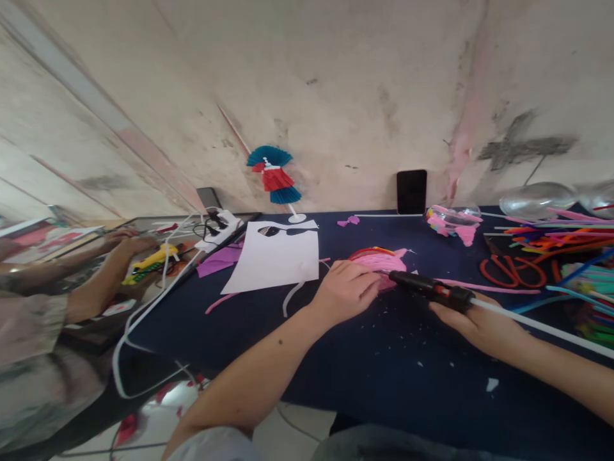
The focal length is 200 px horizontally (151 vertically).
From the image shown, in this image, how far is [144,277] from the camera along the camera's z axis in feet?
2.08

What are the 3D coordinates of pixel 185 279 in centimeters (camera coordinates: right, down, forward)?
(-31.0, 17.0, 57.9)

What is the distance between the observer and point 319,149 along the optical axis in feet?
1.70

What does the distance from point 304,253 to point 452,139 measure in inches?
18.70

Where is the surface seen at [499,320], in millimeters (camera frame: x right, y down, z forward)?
(191, 119, 171)

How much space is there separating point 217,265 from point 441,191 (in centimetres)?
66.0

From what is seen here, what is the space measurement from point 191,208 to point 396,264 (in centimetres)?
91.9

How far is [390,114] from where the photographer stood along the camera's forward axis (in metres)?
0.39

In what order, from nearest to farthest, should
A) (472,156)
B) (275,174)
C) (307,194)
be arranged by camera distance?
(472,156) → (275,174) → (307,194)

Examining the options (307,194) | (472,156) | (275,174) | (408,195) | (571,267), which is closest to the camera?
(571,267)

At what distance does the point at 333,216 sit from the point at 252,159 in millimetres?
309

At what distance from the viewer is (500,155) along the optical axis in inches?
14.76

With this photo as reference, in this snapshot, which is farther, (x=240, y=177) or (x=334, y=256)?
(x=240, y=177)

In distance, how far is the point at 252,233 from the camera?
0.62 meters

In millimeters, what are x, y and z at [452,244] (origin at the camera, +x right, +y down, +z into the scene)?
(317, 41, 393)

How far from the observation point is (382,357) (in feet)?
0.87

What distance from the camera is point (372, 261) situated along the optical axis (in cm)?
30.2

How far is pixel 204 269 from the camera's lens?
588 millimetres

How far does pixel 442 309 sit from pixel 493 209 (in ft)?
1.65

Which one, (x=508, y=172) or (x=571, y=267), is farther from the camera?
(x=508, y=172)

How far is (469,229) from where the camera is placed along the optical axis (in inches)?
14.51

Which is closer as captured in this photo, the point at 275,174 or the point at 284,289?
the point at 284,289

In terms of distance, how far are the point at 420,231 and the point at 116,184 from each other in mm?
1211
